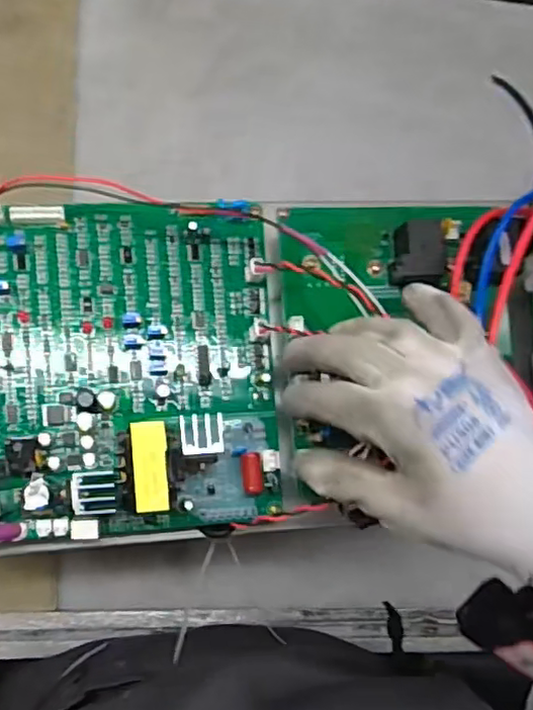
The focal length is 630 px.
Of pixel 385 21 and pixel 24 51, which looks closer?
pixel 24 51

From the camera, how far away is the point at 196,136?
0.602 metres

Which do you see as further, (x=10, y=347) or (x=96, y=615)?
(x=96, y=615)

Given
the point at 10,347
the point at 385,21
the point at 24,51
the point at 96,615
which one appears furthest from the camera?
the point at 385,21

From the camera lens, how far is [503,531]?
0.890 ft

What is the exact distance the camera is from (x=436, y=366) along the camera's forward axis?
11.77 inches

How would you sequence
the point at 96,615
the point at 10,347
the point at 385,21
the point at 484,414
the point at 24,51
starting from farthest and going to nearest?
the point at 385,21, the point at 24,51, the point at 96,615, the point at 10,347, the point at 484,414

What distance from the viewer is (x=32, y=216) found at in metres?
0.345

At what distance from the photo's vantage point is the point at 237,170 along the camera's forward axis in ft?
1.985

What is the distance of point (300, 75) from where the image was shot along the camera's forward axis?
623 mm

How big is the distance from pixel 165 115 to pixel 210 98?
0.142ft

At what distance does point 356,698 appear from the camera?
26.8 centimetres

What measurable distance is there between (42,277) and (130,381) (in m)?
0.073

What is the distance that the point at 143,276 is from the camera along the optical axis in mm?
356

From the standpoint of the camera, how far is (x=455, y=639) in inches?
20.97

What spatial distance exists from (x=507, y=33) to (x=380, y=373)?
2.075 ft

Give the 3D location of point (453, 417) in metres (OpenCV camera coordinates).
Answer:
(0.080, 0.031, 0.278)

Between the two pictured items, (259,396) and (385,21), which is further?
(385,21)

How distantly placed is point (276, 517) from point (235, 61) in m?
0.440

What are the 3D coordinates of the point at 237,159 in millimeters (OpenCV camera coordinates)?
(-30, -166, 607)

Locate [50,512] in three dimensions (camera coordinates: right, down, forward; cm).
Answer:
(-11.8, 8.7, 32.2)

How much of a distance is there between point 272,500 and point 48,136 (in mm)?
403

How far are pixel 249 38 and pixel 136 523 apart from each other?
466mm
